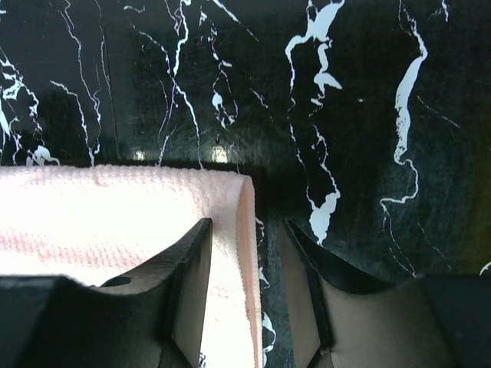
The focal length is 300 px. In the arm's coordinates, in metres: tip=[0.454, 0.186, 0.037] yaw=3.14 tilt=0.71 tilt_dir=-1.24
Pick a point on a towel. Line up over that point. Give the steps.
Towel: pixel (86, 225)
Spot straight below the gripper: (251, 219)
Offset right in the image ≈ -0.109 m
Offset up in the image ≈ -0.012 m
Image right, in the arm's axes = (cos(yaw), sin(yaw)) = (cos(3.14), sin(3.14)) = (-1.000, 0.002)
Image up, in the arm's axes = (-sin(yaw), cos(yaw)) = (-0.002, -1.000)
Move = offset right × image right + offset up × image up = -0.109 × (-1.000, 0.002) + (-0.012) × (-0.002, -1.000) = (0.109, 0.012) m
Goal = tip + move = (0.454, 0.186) + (0.109, 0.012) = (0.563, 0.198) m
Length of the move = √(0.109² + 0.012²) = 0.110 m
Lined up to begin with (within 0.02 m)? 0.110 ≥ 0.02, so no
